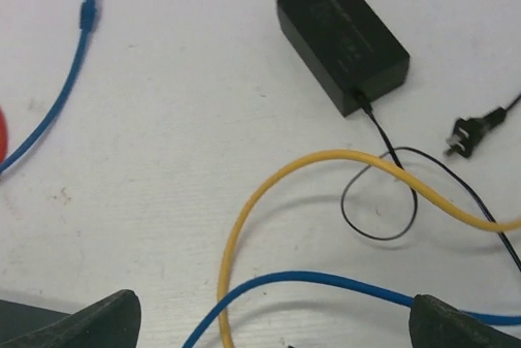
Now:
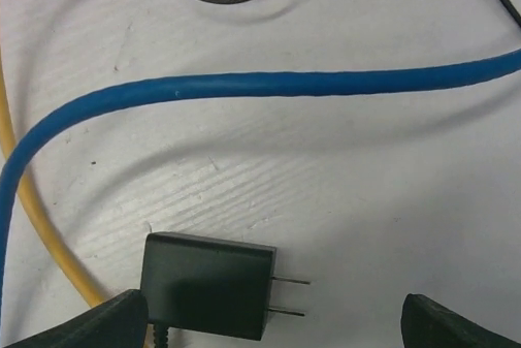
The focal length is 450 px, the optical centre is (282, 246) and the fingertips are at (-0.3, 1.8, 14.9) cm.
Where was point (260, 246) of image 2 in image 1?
out of view
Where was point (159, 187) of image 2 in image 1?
[297, 320]
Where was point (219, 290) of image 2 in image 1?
out of view
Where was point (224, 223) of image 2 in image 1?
out of view
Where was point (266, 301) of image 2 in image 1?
out of view
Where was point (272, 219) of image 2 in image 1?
out of view
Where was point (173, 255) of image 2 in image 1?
out of view
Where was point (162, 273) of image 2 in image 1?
out of view
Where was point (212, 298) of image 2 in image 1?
out of view
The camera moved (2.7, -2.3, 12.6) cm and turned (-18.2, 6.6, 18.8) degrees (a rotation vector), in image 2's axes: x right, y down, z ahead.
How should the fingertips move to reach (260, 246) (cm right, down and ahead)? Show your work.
Same point in image 1: out of view, so can't triangulate
Estimated depth ≈ 18.0 cm
Right of the camera = (x - centre x) × depth / focal length = (260 - 282) × 18.0 / 450 = -0.9 cm
Down from the camera = (y - centre y) × depth / focal length = (246 - 246) × 18.0 / 450 = 0.0 cm
From the fingertips = (right, down, depth) - fingertips = (-0.9, 0.0, 18.0) - (-0.3, 1.8, 14.9) = (-0.6, -1.8, 3.1) cm
Would the fingertips close on that exact spot? no
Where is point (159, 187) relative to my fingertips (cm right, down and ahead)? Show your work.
Same point in image 1: (297, 320)
Lens distortion: small
With the camera's turn undone = (297, 320) rotated by (18.2, -6.6, -18.8) degrees = (245, 178)
Disparity in x = 245 - 159 = 86 px
Pixels from centre = 245 - 282 = -37 px
Depth = (focal length × move right - pixels from centre × move ahead) / disparity = (450 × 2.7 - (-37) × 12.6) / 86 = (1215 - (-466.2)) / 86 = 1681.2 / 86 = 19.5 cm
Right of the camera = (x - centre x) × depth / focal length = (159 - 282) × 19.5 / 450 = -5.3 cm
Down from the camera = (y - centre y) × depth / focal length = (187 - 246) × 19.5 / 450 = -2.6 cm
From the fingertips = (right, down, depth) - fingertips = (-5.3, -2.6, 19.5) - (-0.3, 1.8, 14.9) = (-5.0, -4.4, 4.6) cm
Would the fingertips close on that exact spot? no
